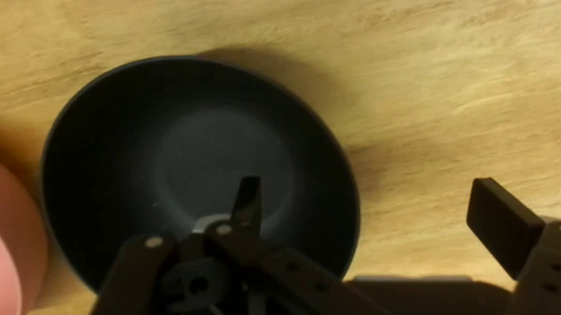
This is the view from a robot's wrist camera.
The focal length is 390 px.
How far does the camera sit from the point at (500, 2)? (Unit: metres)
0.218 m

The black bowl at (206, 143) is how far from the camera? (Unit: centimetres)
26.2 cm

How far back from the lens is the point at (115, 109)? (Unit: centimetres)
22.9 cm

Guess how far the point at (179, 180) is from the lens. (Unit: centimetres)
27.4 cm

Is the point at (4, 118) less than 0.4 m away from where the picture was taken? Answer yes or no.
yes

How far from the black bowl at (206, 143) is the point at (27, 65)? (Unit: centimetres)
12.4 cm

